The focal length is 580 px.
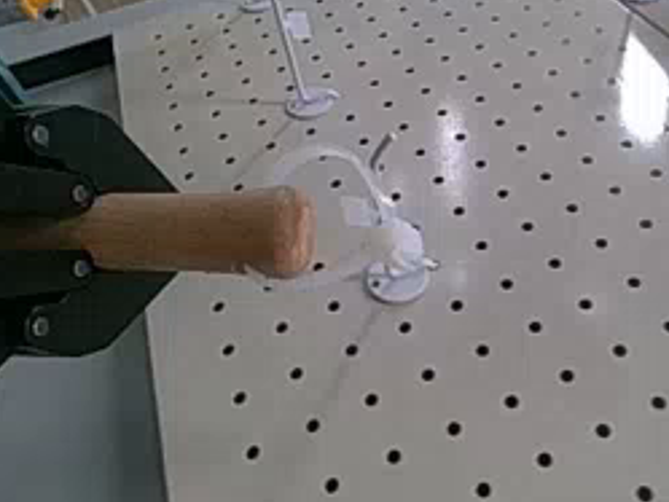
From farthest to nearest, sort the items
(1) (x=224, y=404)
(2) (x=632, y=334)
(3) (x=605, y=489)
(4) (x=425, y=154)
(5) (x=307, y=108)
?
(5) (x=307, y=108)
(4) (x=425, y=154)
(1) (x=224, y=404)
(2) (x=632, y=334)
(3) (x=605, y=489)

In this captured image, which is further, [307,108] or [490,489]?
[307,108]

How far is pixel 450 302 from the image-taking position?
29.7 centimetres

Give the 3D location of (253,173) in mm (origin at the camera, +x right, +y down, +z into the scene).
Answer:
(-51, -52, 393)

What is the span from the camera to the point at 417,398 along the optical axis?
10.62 inches

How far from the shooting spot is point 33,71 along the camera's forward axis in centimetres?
57.1

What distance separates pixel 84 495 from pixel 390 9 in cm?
41.2

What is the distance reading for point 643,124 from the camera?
34.4 centimetres

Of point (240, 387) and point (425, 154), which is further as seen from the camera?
point (425, 154)

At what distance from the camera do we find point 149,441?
0.321 meters

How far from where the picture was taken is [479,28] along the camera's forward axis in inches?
17.50

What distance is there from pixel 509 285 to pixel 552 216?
0.178 ft

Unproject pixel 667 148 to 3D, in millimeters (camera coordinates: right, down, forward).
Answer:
(203, -62, 328)

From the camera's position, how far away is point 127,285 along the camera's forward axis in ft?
0.404

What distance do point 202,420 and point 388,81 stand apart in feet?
0.875

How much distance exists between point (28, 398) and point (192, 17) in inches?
14.12

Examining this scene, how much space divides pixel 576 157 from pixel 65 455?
0.331m

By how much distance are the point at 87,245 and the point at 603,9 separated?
0.449m

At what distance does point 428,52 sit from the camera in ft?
1.436

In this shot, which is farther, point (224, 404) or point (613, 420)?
point (224, 404)

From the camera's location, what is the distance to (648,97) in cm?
35.8

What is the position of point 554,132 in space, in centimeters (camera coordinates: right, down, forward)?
(14.2, -7.6, 35.6)

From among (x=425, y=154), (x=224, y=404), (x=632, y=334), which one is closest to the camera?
(x=632, y=334)
